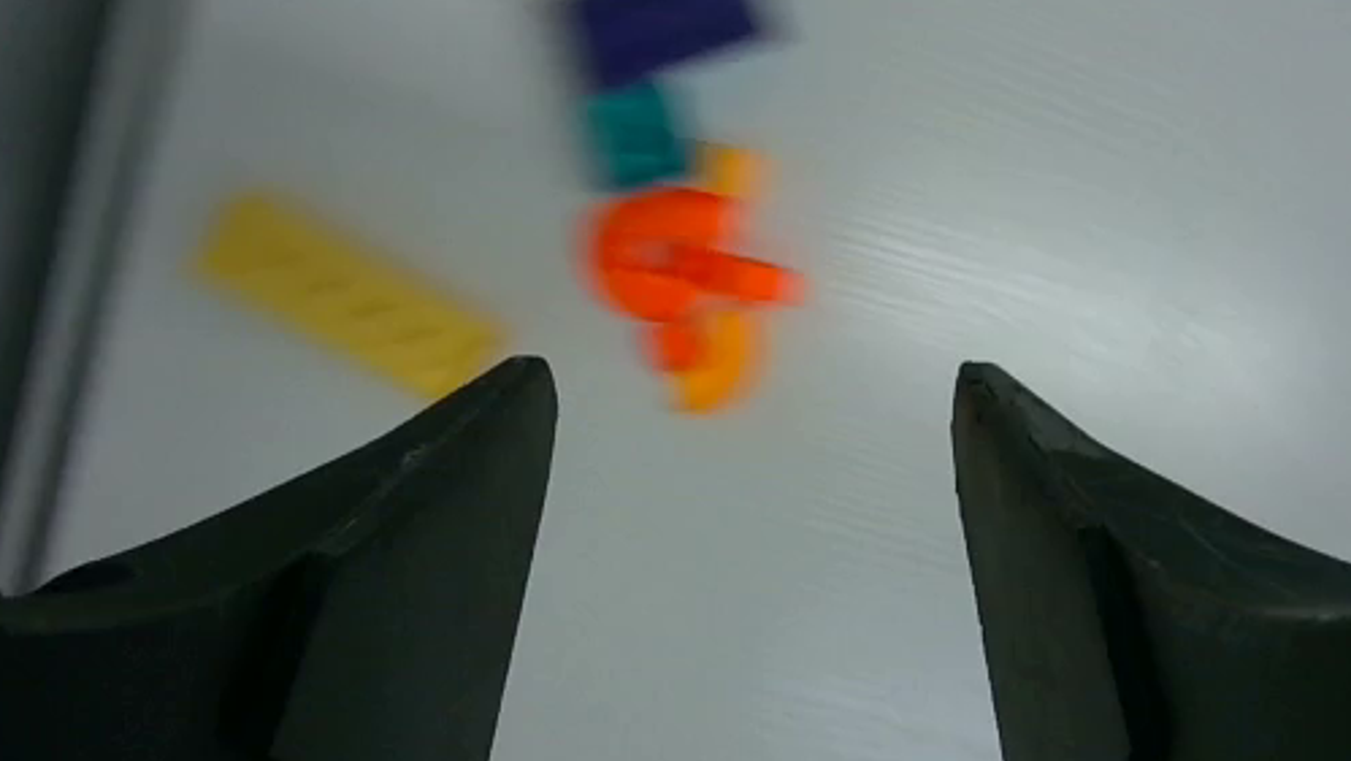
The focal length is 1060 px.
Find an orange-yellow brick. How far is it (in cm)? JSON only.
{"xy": [269, 253], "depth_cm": 34.1}
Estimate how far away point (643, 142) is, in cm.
35.4
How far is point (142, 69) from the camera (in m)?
0.34
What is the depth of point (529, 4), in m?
0.35
